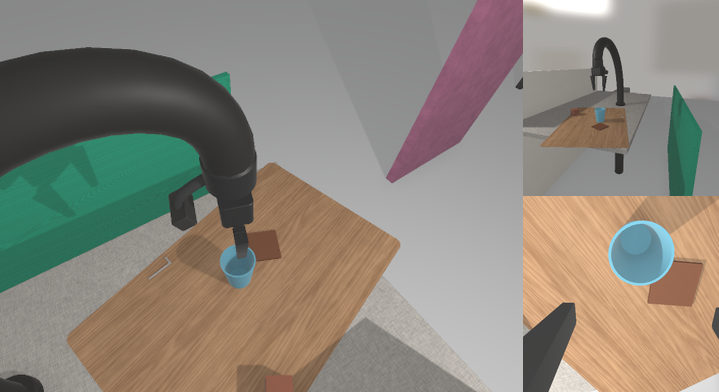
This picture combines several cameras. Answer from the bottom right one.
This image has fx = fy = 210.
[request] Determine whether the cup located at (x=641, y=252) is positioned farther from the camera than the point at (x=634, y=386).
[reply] nope
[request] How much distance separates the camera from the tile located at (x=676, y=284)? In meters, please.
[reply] 0.325 meters
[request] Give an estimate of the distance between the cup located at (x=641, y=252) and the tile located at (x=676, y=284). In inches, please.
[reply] 3.0 inches
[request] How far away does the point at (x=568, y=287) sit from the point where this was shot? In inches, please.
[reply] 13.1 inches
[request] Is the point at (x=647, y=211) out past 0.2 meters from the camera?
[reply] yep
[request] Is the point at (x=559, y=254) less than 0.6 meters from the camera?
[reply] yep
